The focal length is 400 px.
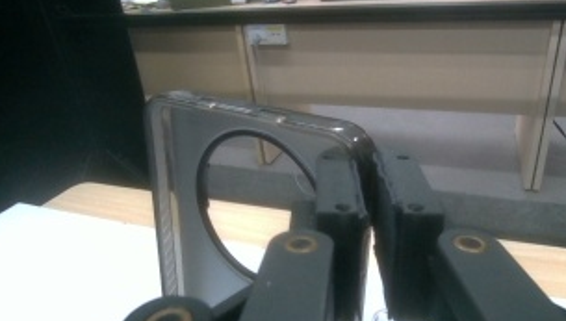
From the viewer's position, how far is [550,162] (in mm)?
1689

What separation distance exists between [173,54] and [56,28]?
0.58 metres

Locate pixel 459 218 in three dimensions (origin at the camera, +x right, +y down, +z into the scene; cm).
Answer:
(67.9, 22.2, 149.4)

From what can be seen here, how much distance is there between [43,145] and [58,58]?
312 mm

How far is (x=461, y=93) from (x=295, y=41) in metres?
0.70

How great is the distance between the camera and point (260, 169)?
2022 mm

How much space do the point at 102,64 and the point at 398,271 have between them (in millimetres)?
1547

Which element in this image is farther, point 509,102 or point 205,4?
point 205,4

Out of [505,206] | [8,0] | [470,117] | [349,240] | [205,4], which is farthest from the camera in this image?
[470,117]

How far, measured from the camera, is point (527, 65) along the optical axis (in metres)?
1.36

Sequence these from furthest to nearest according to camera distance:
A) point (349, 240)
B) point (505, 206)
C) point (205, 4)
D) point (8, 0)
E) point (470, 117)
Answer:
1. point (470, 117)
2. point (205, 4)
3. point (505, 206)
4. point (8, 0)
5. point (349, 240)

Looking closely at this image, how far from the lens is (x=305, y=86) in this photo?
174.3 cm

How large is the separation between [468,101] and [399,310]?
1.63 metres

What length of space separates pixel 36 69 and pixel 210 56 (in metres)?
0.67

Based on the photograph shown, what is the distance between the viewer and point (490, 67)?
1423 mm

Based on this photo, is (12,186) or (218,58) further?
(218,58)

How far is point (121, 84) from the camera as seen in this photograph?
1.46 m

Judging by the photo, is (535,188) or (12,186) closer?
(12,186)

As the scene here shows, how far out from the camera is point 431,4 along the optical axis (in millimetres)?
1216

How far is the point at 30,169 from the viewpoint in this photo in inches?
57.55

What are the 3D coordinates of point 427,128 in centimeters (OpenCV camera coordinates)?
(81.2, -17.6, 218.5)

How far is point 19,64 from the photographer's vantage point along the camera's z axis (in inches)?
54.95

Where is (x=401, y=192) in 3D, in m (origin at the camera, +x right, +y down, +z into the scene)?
(0.024, 0.006, 0.081)
